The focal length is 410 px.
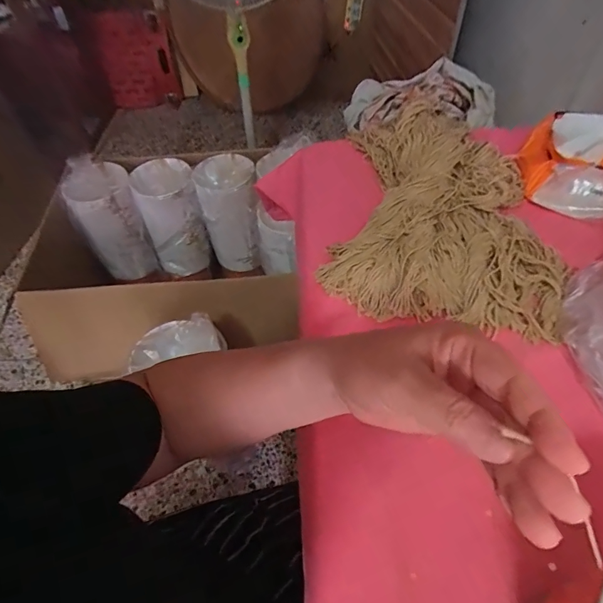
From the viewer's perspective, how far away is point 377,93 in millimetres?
1257

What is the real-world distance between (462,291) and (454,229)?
0.083 metres

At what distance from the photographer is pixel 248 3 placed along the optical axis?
1.289 m

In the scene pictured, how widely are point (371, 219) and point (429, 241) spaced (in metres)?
0.072

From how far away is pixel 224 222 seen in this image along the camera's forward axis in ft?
3.817

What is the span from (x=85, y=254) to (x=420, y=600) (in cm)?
123.5

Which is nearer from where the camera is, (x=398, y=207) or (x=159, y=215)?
(x=398, y=207)

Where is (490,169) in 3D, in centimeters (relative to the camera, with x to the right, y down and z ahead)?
(22.8, -15.9, 49.5)

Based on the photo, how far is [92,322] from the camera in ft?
3.044

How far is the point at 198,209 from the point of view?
1.133 meters

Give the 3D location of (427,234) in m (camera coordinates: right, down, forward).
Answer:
(0.130, -0.070, 0.424)

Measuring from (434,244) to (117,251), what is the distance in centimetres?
104.0

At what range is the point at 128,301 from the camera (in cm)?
89.6

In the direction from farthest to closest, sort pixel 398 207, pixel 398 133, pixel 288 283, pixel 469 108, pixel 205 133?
pixel 205 133 → pixel 469 108 → pixel 288 283 → pixel 398 133 → pixel 398 207

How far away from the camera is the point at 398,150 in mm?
545

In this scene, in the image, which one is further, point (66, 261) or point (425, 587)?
point (66, 261)

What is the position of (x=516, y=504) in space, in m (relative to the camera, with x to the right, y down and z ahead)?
(0.091, 0.086, 0.173)

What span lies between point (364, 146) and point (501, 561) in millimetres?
505

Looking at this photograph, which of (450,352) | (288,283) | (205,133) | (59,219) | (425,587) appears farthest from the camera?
(205,133)

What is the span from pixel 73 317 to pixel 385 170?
750mm

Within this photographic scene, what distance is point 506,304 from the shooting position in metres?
0.395

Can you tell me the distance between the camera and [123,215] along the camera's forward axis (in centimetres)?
110.9

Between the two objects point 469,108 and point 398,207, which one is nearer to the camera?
point 398,207
